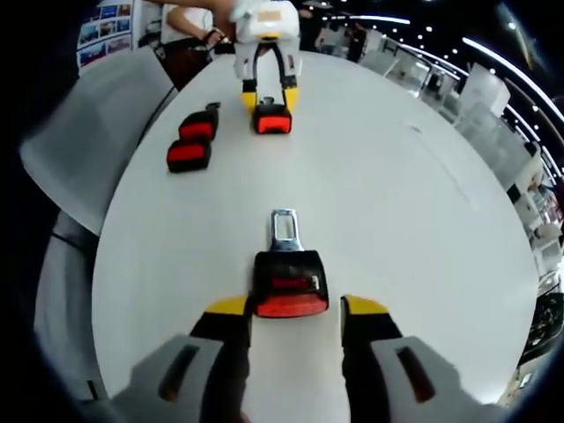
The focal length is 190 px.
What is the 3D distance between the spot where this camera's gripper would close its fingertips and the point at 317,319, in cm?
2.6

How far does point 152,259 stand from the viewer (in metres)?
0.134

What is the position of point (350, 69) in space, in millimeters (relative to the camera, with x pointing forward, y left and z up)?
(758, -343, 813)

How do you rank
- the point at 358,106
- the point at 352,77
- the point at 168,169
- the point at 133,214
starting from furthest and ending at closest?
the point at 352,77 → the point at 358,106 → the point at 168,169 → the point at 133,214

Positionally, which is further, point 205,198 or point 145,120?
point 145,120

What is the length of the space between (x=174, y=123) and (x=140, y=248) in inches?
9.41

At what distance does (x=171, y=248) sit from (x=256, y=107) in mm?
221

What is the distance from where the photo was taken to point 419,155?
0.290 m

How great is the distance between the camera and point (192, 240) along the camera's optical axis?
0.151 meters

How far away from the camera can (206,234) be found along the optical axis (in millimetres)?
155

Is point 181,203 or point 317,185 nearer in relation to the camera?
point 181,203

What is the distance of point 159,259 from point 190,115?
0.198m

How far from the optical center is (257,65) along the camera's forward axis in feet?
1.794

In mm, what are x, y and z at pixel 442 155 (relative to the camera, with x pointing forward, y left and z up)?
(325, -380, 148)

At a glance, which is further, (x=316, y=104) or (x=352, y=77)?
(x=352, y=77)

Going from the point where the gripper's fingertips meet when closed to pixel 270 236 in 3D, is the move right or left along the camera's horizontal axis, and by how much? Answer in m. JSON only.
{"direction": "left", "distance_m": 0.020}

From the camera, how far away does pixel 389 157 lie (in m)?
0.260

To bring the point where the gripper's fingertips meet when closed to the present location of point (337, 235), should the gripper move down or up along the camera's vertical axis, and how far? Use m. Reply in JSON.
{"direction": "up", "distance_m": 0.043}

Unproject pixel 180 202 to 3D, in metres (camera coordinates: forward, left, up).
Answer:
(0.171, 0.113, 0.014)

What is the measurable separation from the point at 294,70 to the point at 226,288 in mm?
288

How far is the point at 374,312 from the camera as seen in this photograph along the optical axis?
8.1cm

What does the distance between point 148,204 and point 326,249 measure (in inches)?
7.62

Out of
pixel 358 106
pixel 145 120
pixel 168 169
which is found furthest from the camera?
pixel 358 106

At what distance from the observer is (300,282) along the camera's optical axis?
11.5 cm

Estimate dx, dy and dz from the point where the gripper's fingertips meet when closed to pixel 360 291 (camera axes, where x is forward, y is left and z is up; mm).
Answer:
(17, -58, -3)

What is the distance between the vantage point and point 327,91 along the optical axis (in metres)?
0.408
